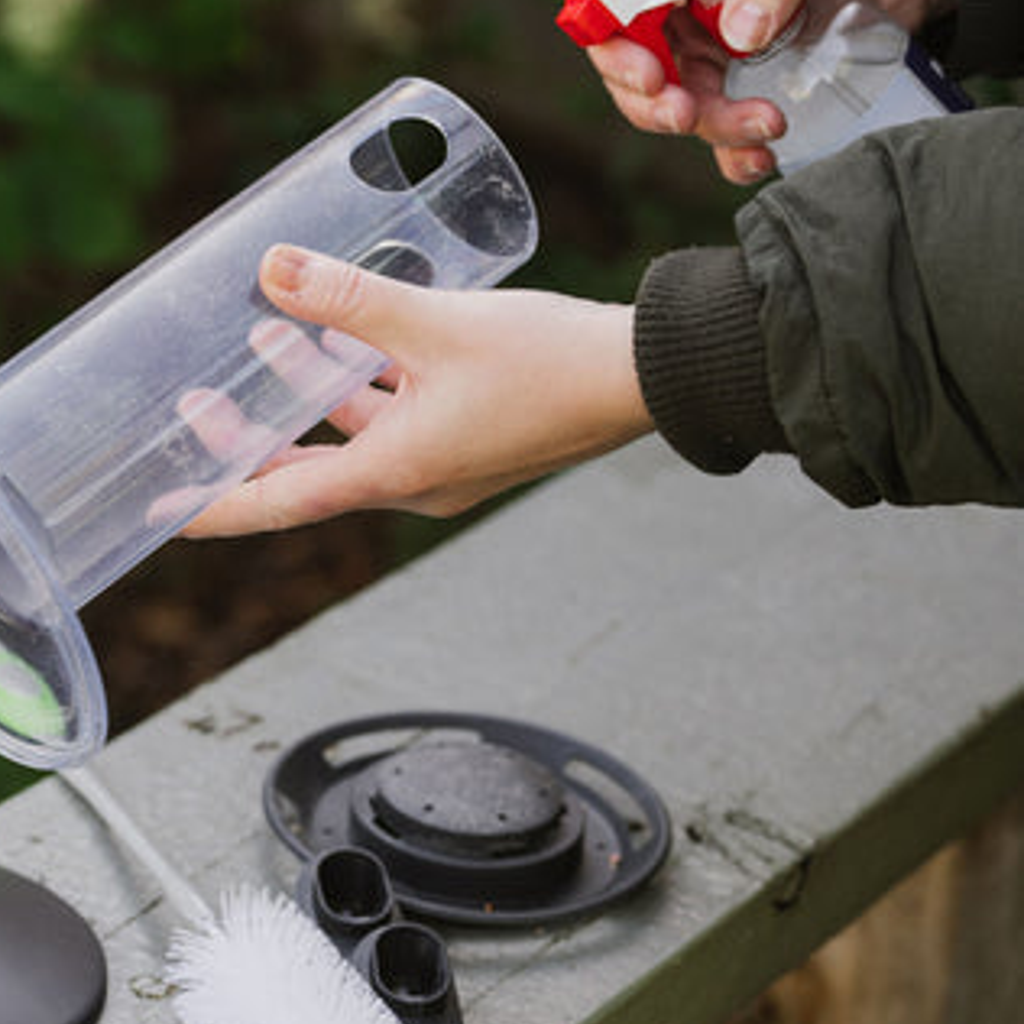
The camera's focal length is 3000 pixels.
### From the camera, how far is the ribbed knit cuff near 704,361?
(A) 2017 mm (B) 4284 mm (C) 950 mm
C

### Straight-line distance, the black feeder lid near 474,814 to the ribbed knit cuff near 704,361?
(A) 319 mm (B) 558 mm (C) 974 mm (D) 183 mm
D

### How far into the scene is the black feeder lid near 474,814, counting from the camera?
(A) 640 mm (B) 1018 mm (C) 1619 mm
B

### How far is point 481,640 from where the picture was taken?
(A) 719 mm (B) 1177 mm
B

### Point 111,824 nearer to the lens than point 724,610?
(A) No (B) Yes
B

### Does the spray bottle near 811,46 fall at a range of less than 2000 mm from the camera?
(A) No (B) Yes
B

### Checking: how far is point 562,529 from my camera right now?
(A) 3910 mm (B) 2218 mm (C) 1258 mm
C

